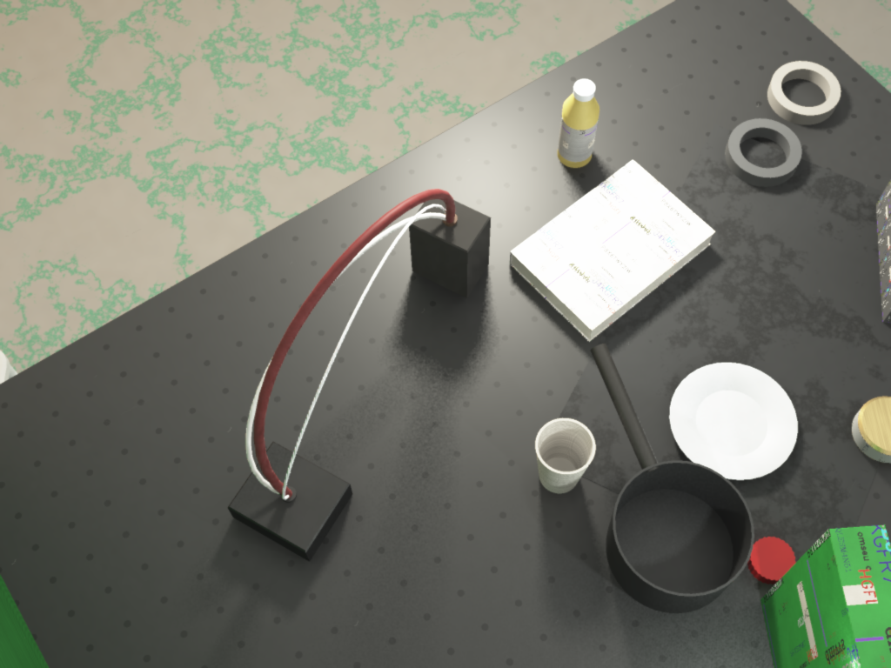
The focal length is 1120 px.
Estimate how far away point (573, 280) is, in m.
1.586
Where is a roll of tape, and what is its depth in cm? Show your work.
Pixel: (810, 75)
Edges: (771, 80), (836, 105)
Size in the image = sqrt((836 - 771)**2 + (105 - 80)**2) = 70 px
Physical size ~ 10.6 cm
Distance from the camera = focal length * physical size / size in the image = 1120 * 10.6 / 70 = 169.6 cm
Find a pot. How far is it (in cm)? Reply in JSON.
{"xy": [672, 521], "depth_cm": 145.6}
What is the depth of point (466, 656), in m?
1.385
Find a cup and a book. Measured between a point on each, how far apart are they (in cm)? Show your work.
Cup: at (563, 453), depth ~ 148.7 cm
Book: at (611, 249), depth ~ 160.9 cm
Gap in the image plane ~ 29.1 cm
Depth gap = 160.9 - 148.7 = 12.2 cm
Total distance = sqrt(gap in the image plane**2 + depth gap**2) = sqrt(29.1**2 + 12.2**2) = 31.6 cm
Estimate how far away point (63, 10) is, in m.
3.097
